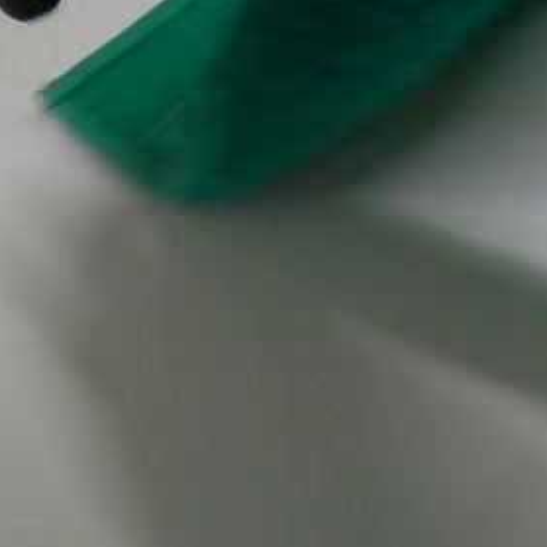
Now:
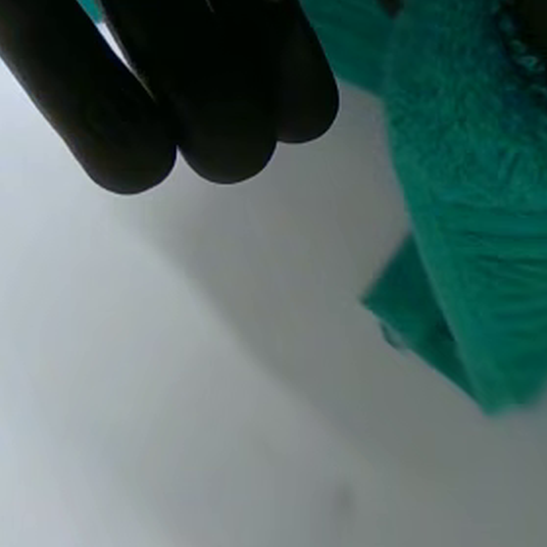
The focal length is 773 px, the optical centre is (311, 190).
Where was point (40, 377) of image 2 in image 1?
out of view
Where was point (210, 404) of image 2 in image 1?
out of view
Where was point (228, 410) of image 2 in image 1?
out of view
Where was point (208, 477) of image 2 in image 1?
out of view
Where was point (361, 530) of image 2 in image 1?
out of view
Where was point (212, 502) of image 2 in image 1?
out of view
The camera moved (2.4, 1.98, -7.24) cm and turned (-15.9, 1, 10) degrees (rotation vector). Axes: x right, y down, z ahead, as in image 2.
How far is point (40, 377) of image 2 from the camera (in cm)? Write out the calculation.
Match in image 1: out of view, so can't triangulate
Depth ≈ 21.2 cm
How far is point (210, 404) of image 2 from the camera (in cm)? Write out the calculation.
Match in image 1: out of view, so can't triangulate
Depth ≈ 18.2 cm
